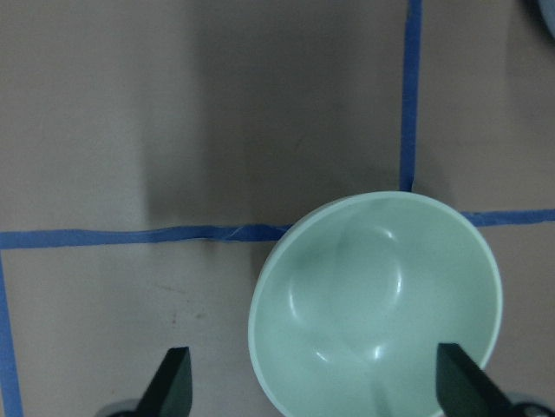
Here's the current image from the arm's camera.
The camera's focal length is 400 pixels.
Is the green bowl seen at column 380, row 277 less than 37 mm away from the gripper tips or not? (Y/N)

N.

